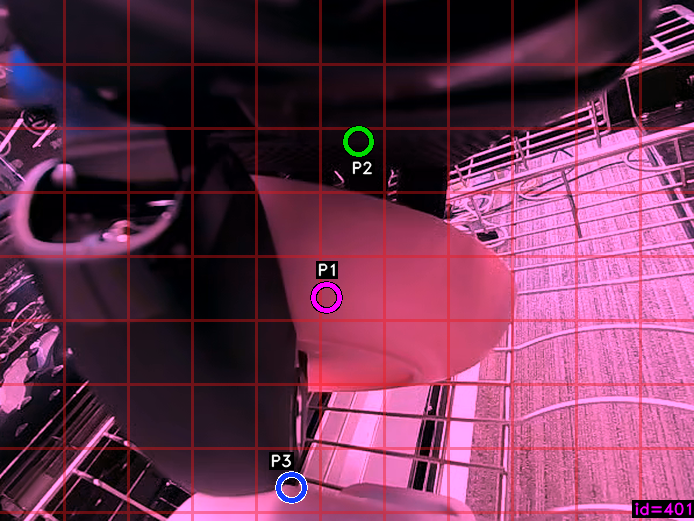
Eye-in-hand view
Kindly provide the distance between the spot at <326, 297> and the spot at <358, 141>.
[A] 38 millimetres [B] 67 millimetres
[A]
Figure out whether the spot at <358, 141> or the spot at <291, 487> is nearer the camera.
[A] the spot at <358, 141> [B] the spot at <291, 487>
[A]
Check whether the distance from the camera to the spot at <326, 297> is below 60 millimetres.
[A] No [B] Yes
[A]
